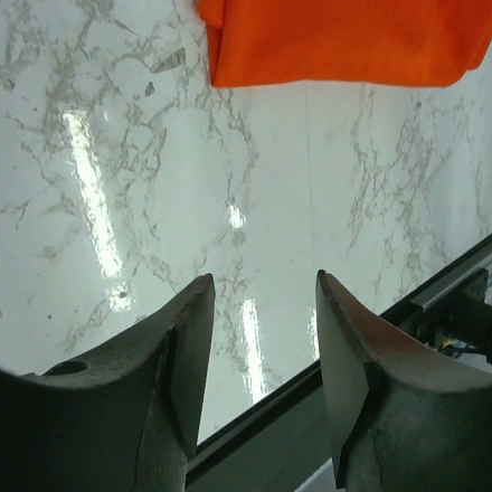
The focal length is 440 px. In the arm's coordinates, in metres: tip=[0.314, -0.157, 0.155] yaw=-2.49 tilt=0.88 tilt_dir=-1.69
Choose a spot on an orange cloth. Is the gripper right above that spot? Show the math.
Orange cloth: pixel (384, 19)
Where the gripper would land: (103, 203)
Offset right in the picture ≈ 0.210 m
Offset up in the picture ≈ 0.114 m
Picture right, in the arm's axes = (cos(yaw), sin(yaw)) = (cos(-2.49), sin(-2.49)) = (-0.795, -0.606)
Picture up, in the arm's axes = (-sin(yaw), cos(yaw)) = (0.606, -0.795)
Move = offset right * picture right + offset up * picture up = 0.210 * (-0.795, -0.606) + 0.114 * (0.606, -0.795) = (-0.098, -0.218) m
Goal = tip + move = (0.314, -0.157) + (-0.098, -0.218) = (0.216, -0.375) m
Length of the move = sqrt((-0.098)^2 + (-0.218)^2) = 0.239 m
Lined up (within 0.02 m)? 0.239 >= 0.02, so no
